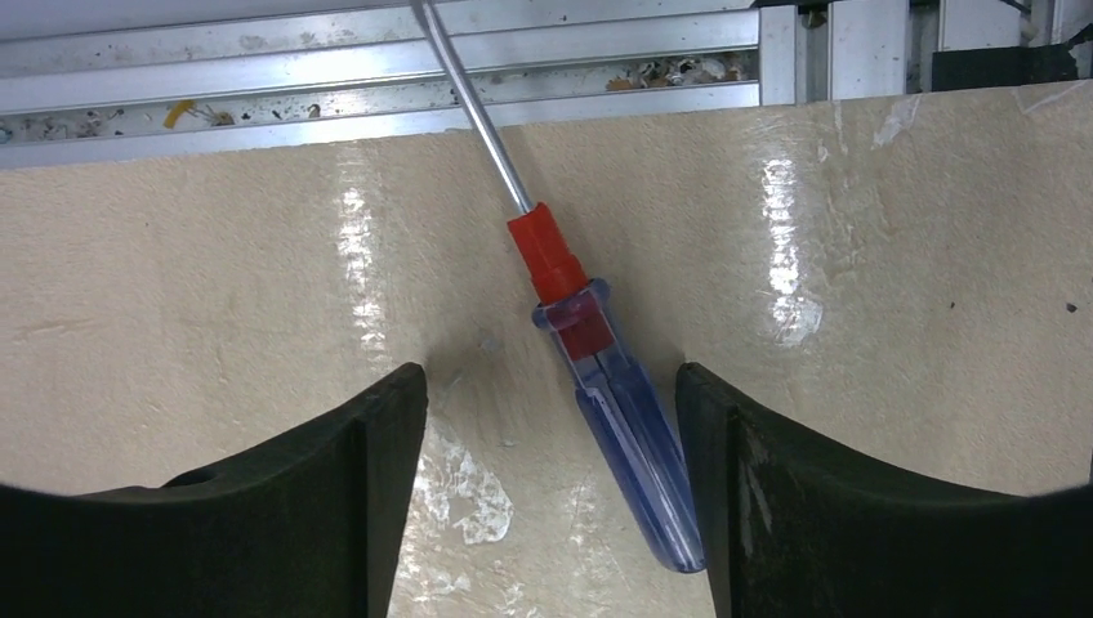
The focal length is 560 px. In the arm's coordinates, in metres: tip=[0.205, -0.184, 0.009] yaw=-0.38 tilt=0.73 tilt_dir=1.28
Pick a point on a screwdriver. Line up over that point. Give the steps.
Screwdriver: at (616, 393)
Spot straight below the gripper: (553, 369)
Gap right in the image ≈ 0.017 m
Gap up in the image ≈ -0.003 m
Image right, in the arm's axes = (cos(yaw), sin(yaw)) = (cos(-0.38), sin(-0.38)) = (0.929, -0.371)
Image up, in the arm's axes = (-sin(yaw), cos(yaw)) = (0.371, 0.929)
Move = gap right × image right + gap up × image up = 0.017 × (0.929, -0.371) + (-0.003) × (0.371, 0.929) = (0.015, -0.009) m
New position = tip + move = (0.205, -0.184) + (0.015, -0.009) = (0.220, -0.193) m
Length of the move = √(0.015² + (-0.009)²) = 0.017 m
Already lined up (within 0.02 m)? 0.017 < 0.02, so yes
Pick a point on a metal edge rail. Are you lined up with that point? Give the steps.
Metal edge rail: at (726, 95)
Spot straight below the gripper: (553, 369)
Gap right in the image ≈ 0.048 m
Gap up in the image ≈ 0.075 m
Image right, in the arm's axes = (cos(yaw), sin(yaw)) = (cos(-0.38), sin(-0.38)) = (0.929, -0.371)
Image up, in the arm's axes = (-sin(yaw), cos(yaw)) = (0.371, 0.929)
Move = gap right × image right + gap up × image up = 0.048 × (0.929, -0.371) + 0.075 × (0.371, 0.929) = (0.072, 0.052) m
New position = tip + move = (0.205, -0.184) + (0.072, 0.052) = (0.277, -0.132) m
Length of the move = √(0.072² + 0.052²) = 0.089 m
Lined up (within 0.02 m)? 0.089 ≥ 0.02, so no
